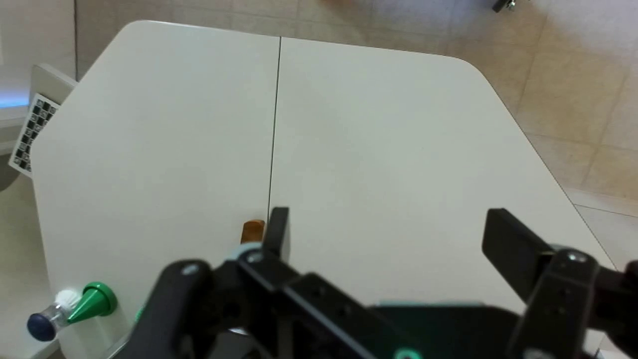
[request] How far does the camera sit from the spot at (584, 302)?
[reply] ~88 mm.
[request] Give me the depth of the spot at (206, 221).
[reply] ~568 mm.
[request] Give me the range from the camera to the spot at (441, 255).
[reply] ~479 mm.
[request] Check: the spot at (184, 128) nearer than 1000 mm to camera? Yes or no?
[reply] Yes.
